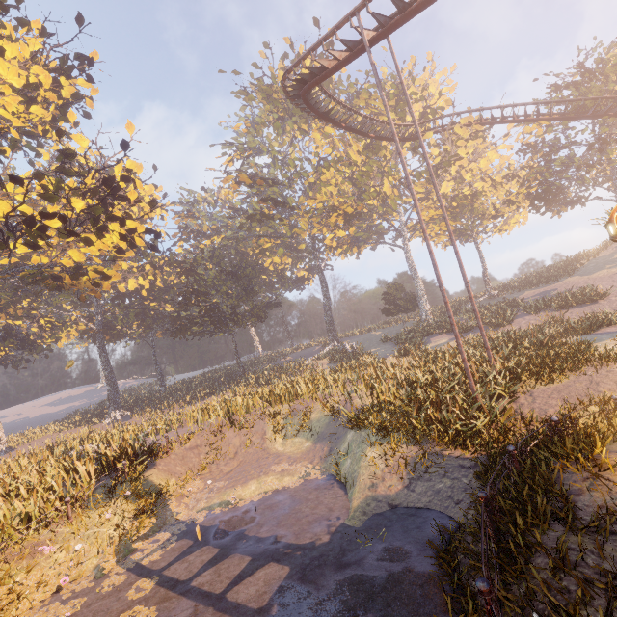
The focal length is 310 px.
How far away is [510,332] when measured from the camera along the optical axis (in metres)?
20.8

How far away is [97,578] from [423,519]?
341 inches

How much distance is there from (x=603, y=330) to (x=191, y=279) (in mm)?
40504

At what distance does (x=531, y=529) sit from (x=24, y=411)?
312 ft

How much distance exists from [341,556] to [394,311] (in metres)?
34.7

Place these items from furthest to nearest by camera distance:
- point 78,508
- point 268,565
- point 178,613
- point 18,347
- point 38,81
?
point 18,347 → point 38,81 → point 78,508 → point 268,565 → point 178,613

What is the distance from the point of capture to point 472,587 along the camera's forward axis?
5094mm

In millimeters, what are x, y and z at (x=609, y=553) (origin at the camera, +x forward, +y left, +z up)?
(4086, -3990, -3250)

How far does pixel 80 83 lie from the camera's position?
23188 mm

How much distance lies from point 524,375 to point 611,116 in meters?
27.0

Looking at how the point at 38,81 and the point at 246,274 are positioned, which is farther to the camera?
the point at 246,274

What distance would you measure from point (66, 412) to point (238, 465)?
62.1m

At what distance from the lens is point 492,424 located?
9516 millimetres

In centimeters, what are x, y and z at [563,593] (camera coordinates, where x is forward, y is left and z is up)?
(376, -311, -347)

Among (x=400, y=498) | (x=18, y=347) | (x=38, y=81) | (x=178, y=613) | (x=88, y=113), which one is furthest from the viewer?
(x=18, y=347)

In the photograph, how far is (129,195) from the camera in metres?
19.5

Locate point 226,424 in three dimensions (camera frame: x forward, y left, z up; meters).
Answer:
(16.34, 4.37, -6.15)

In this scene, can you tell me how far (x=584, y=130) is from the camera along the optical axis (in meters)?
29.1

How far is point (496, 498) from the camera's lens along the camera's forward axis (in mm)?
5648

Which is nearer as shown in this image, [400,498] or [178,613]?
[178,613]

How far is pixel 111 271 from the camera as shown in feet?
85.2

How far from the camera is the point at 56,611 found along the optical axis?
725cm

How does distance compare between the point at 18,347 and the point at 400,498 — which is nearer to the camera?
the point at 400,498
